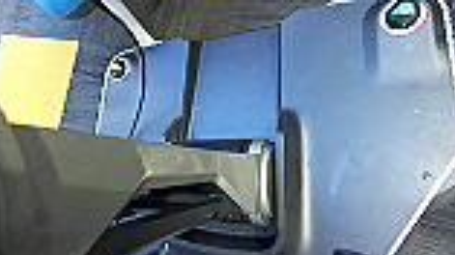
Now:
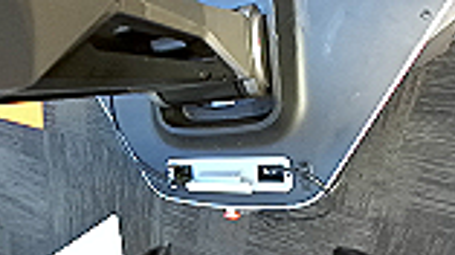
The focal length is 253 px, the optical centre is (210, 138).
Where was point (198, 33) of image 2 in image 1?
[210, 178]
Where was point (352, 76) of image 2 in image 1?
[357, 221]
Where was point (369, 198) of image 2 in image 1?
out of view
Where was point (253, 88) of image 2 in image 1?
[258, 220]
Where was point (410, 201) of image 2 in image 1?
out of view
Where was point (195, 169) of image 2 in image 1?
out of view
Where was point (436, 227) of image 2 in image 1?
out of view
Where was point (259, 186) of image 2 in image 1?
out of view
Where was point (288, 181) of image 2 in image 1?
out of view
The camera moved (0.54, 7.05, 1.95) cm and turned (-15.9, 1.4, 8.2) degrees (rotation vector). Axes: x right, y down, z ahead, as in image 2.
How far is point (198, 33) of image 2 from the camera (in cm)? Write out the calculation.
In image 1: (210, 178)
Lens distortion: small
Corrected for the turn = (210, 178) rotated by (15.9, -1.4, -8.2) degrees = (204, 108)
Parallax in y = 108 - 33 = 75 px
Pixels from centre = 108 - 138 = -30 px
Depth = (focal length * move down - pixels from centre * move ahead) / parallax = (253 * 7.05 - (-30) * 1.95) / 75 = (1783.65 - (-58.5)) / 75 = 1842.15 / 75 = 24.6 cm
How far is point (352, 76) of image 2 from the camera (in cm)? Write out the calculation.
In image 1: (357, 221)
Lens distortion: small
Corrected for the turn = (357, 221) rotated by (15.9, -1.4, -8.2) degrees = (348, 128)
Parallax in y = 128 - 76 = 52 px
Pixels from centre = 128 - 138 = -10 px
Depth = (focal length * move down - pixels from centre * move ahead) / parallax = (253 * 7.05 - (-10) * 1.95) / 52 = (1783.65 - (-19.5)) / 52 = 1803.15 / 52 = 34.7 cm
